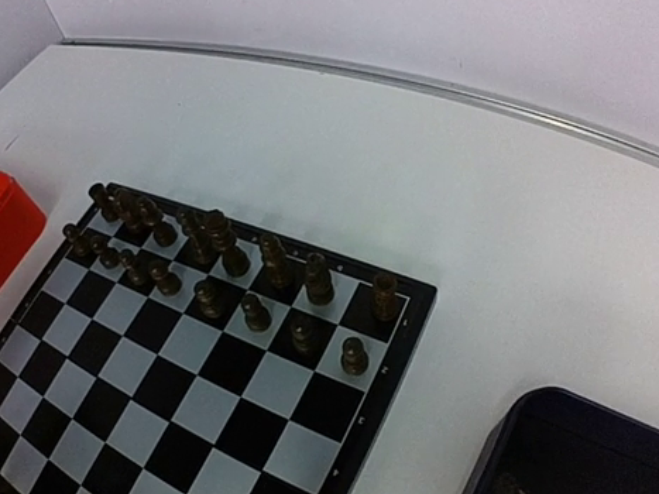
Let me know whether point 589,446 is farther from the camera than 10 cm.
yep
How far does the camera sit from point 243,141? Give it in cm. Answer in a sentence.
The depth is 41.1 cm.
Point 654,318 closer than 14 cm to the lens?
nope
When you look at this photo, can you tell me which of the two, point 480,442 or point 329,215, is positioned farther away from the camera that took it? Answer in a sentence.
My answer is point 329,215.
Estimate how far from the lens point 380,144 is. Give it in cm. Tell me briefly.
Around 38.9 cm.
